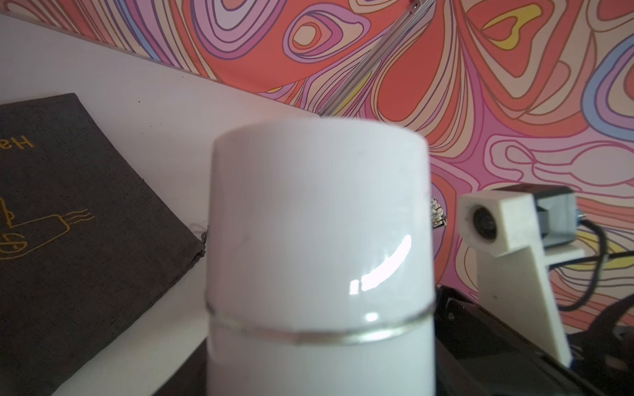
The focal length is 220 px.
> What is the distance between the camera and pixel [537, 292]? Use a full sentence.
Pixel [537, 292] has a depth from the camera of 5.1 in.
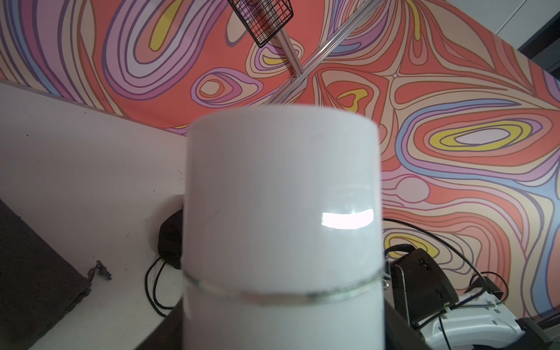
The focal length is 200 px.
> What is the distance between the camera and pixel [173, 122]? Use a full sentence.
Pixel [173, 122] has a depth from the camera of 25.5 in.
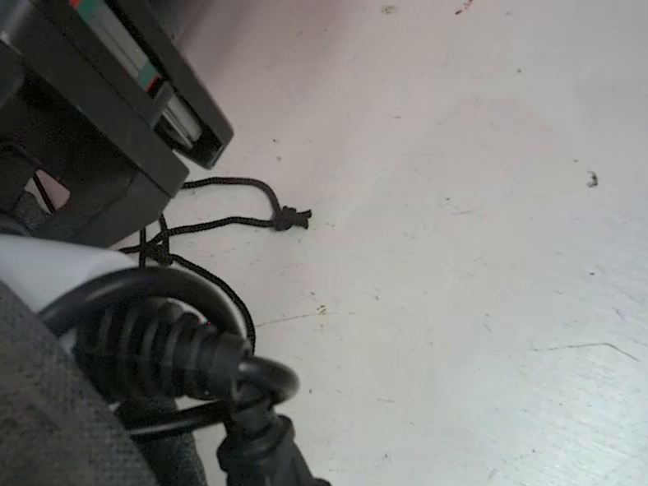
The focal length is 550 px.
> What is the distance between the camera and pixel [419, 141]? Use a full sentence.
Pixel [419, 141] has a depth from the camera of 11.0 in.
